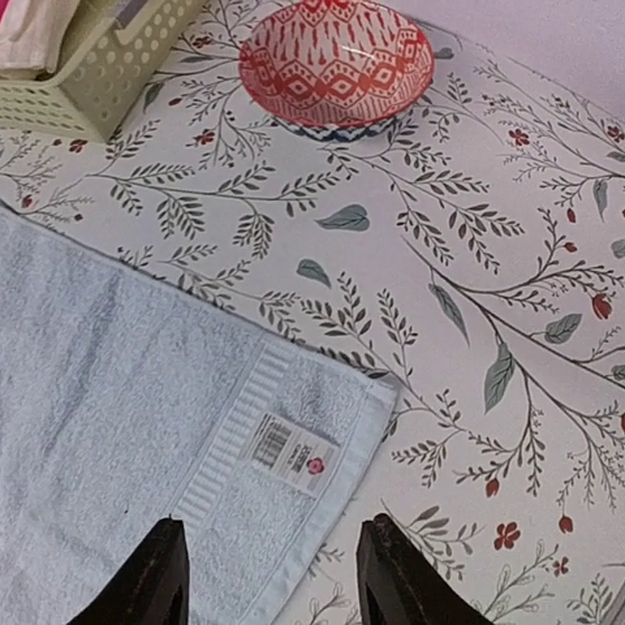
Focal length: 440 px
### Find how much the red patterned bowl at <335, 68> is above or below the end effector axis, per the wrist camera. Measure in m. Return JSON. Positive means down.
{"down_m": -0.122}

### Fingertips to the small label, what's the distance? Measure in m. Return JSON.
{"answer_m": 0.142}

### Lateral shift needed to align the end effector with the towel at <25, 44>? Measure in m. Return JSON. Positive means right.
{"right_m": -0.214}

